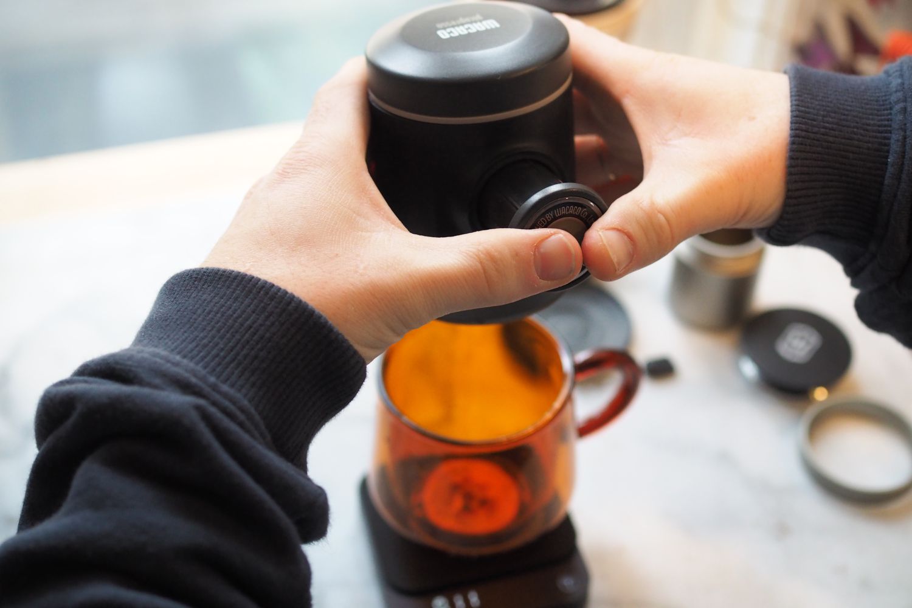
### Would you mind estimating how wide the stainless steel tumbler is in meters? Leave out the unit.
0.048

### Hey, how wide's the round black lid seen at (x=795, y=349) in meters? Leave out the unit.
0.060

### How long is the silver trim ring seen at (x=470, y=118) in actual size in meters? Leave out the unit.
0.075

